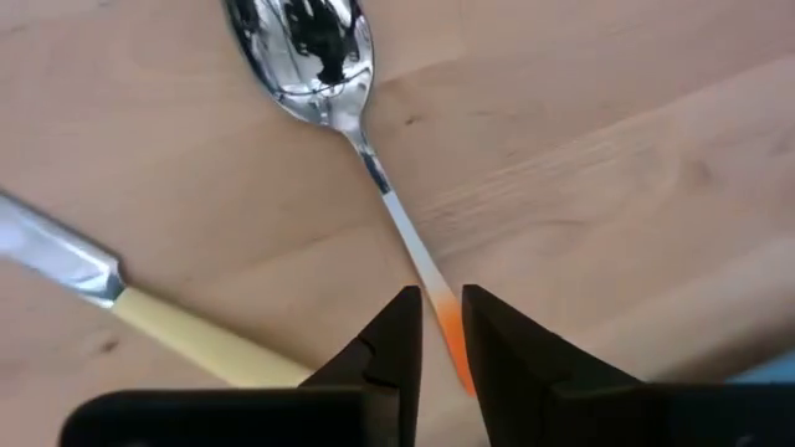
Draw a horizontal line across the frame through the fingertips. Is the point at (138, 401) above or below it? below
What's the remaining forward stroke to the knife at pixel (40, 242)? roughly 2.7 cm
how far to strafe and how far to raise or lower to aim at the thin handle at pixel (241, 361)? 7.4 cm to the left, 5.0 cm down
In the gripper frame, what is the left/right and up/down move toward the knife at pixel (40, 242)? 13.1 cm to the left, 0.5 cm up
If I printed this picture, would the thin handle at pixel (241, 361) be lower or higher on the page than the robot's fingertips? lower
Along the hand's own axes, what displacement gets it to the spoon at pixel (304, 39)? 4.1 cm to the left, 6.8 cm up, 4.6 cm forward
